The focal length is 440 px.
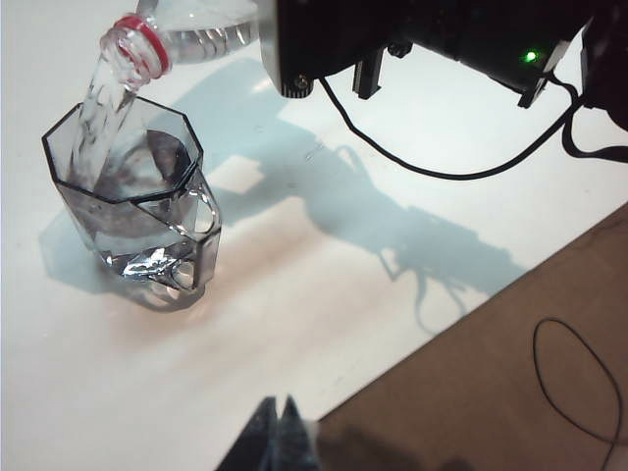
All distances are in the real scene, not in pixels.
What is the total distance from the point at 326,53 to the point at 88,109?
137 millimetres

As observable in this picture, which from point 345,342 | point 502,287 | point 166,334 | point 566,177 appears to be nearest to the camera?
point 166,334

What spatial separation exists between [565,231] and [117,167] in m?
0.394

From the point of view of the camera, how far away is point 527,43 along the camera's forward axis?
230 mm

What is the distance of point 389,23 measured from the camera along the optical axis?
254 mm

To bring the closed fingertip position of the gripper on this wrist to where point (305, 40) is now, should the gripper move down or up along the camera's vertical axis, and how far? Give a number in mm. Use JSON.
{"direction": "up", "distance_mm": 142}

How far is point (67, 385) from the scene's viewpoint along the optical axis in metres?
0.264

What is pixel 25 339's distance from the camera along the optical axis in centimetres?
27.3

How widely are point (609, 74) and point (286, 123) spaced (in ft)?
0.903

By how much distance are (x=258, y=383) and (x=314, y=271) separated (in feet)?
0.311

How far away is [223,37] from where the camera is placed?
0.824 ft

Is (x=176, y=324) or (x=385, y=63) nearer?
(x=176, y=324)

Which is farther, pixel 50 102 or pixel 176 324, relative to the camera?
pixel 50 102

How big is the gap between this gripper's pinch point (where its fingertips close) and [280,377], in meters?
0.206

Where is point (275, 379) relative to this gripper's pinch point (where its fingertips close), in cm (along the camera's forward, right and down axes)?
(19.7, -2.2, 5.5)

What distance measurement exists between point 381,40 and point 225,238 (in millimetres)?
180

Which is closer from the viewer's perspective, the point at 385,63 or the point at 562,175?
the point at 562,175

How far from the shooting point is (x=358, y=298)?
0.339m

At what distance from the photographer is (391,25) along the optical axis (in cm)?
25.6

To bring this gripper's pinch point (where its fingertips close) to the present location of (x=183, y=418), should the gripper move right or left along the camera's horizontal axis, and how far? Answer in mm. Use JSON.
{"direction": "left", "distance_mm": 74}

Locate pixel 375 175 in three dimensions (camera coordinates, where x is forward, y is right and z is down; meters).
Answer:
(0.418, 0.050, -0.058)

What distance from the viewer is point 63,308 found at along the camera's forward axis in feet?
0.947

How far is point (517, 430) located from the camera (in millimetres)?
307

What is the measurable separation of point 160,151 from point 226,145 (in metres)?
0.122

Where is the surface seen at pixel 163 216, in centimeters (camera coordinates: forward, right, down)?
(23.7, -8.4, -1.1)

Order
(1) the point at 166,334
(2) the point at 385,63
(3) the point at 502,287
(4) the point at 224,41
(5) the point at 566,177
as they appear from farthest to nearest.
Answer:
(2) the point at 385,63
(5) the point at 566,177
(3) the point at 502,287
(1) the point at 166,334
(4) the point at 224,41

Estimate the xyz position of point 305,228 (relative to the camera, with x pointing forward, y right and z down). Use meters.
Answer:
(0.366, -0.014, -0.007)
